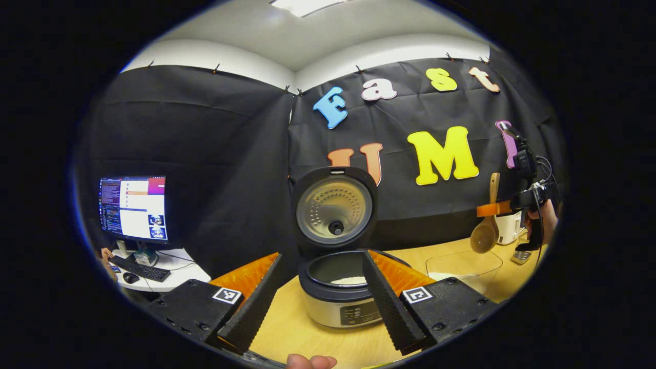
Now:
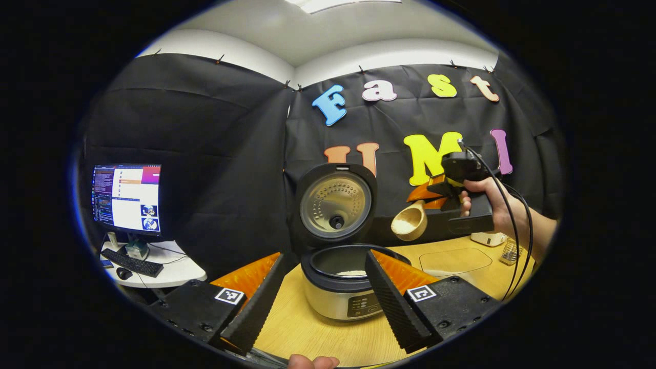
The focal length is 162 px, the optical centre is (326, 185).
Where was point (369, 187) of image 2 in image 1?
[368, 190]
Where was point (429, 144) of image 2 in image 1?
[434, 141]
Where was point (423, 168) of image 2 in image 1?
[429, 166]
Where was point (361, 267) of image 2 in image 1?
[360, 271]
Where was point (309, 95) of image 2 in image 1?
[310, 98]
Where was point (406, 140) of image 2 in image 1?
[410, 138]
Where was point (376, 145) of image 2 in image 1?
[379, 146]
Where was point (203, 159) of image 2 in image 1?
[207, 169]
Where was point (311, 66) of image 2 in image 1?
[310, 69]
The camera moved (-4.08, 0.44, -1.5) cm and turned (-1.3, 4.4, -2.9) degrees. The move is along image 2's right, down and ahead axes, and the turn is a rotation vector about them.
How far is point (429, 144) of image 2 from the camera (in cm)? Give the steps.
Same point in image 1: (434, 141)
Lens distortion: too large to triangulate
Depth ~ 68.0 cm
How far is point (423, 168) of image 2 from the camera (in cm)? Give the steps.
Same point in image 1: (429, 166)
Lens distortion: too large to triangulate
Depth ~ 70.1 cm
